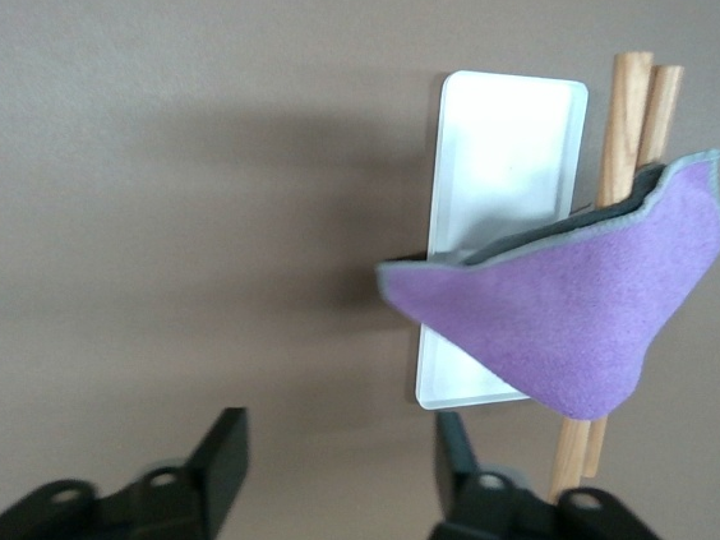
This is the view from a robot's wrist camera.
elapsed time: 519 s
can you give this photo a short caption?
purple cloth draped over wooden rods
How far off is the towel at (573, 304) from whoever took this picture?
The depth is 8.9 inches.
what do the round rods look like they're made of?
they look like they're made of light-coloured wood.
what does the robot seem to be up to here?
handling a cloth hung on a rack
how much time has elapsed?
519 seconds
